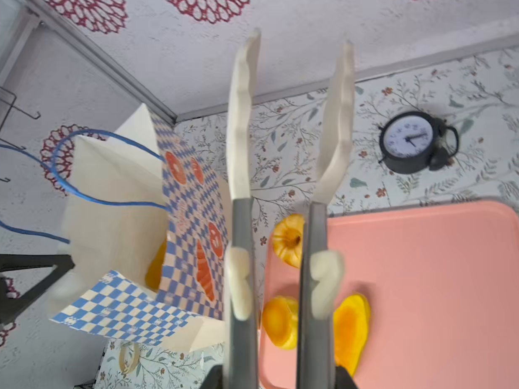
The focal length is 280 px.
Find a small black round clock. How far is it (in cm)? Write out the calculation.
Pixel: (412, 149)
Edge pixels: (417, 110), (421, 169)
Size in the image = sqrt((421 - 417)**2 + (169 - 110)**2) = 59 px
Real size ~ 8.9 cm
Depth = focal length * real size / size in the image = 280 * 8.9 / 59 = 42.2 cm
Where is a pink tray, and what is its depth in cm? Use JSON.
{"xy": [454, 369], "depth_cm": 35.3}
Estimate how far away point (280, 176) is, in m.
0.59
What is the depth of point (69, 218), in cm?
36.4
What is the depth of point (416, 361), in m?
0.37
